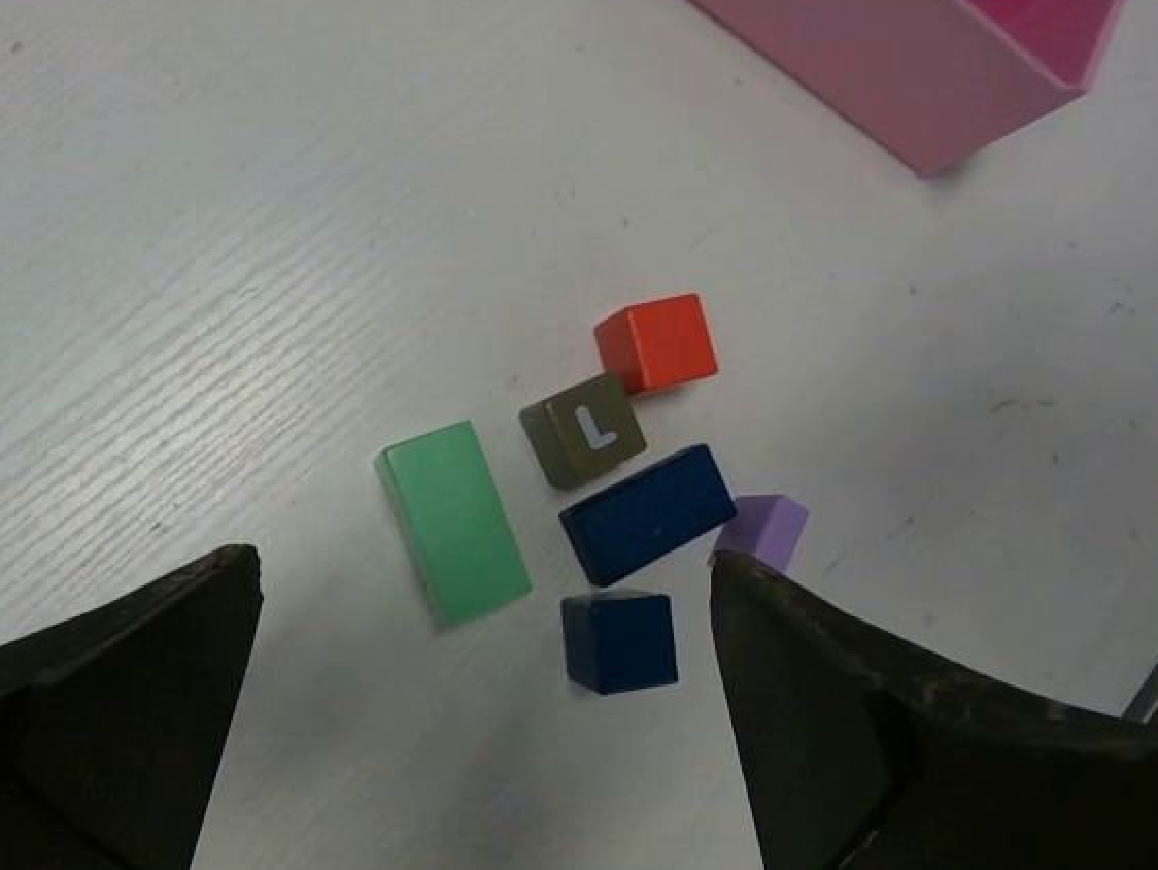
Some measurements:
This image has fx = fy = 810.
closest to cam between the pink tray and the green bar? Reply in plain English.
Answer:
I'd say the green bar.
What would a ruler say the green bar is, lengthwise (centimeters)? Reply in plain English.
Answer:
I make the green bar about 5.9 cm.
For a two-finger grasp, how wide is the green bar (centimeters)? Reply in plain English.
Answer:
It's about 3.2 cm across.
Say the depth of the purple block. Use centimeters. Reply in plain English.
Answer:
About 28.5 cm from the camera.
